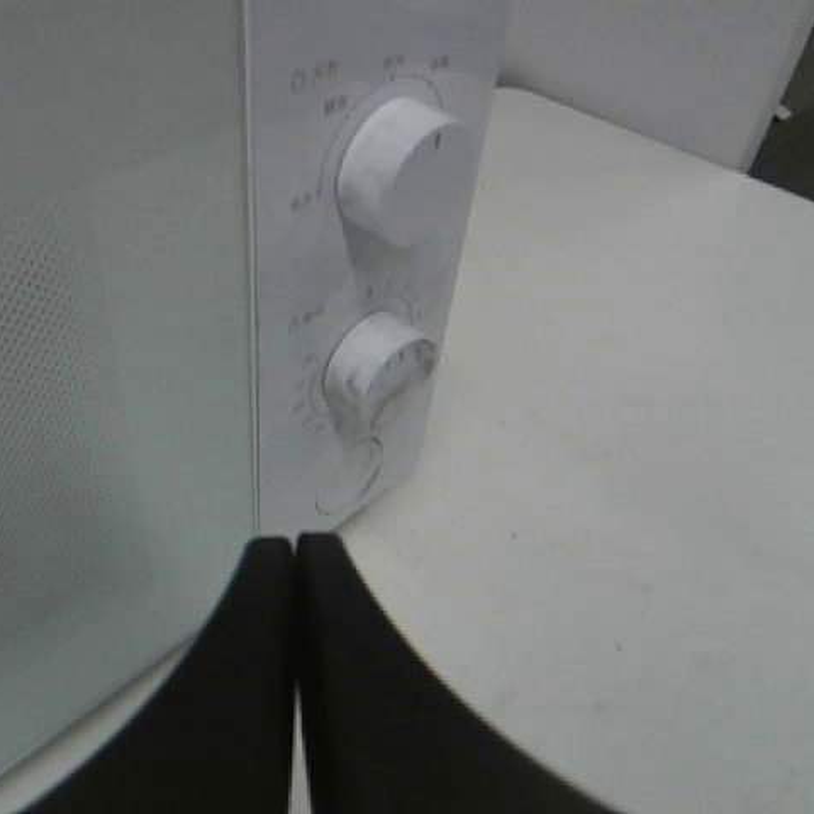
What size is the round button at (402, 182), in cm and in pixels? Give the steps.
Physical span ≈ 4.1 cm
Opposite edges: (375, 232), (442, 111)
Span in the image = √((442 − 375)² + (232 − 111)²) = 138 px
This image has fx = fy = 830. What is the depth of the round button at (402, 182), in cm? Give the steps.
Depth = focal length × physical span / span in the image = 830 × 4.1 / 138 = 24.7 cm
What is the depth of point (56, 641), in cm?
27.2
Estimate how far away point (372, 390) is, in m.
0.30
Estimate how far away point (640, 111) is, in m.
0.75
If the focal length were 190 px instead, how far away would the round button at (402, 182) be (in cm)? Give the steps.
Depth = focal length × physical span / span in the image = 190 × 4.1 / 138 = 5.6 cm
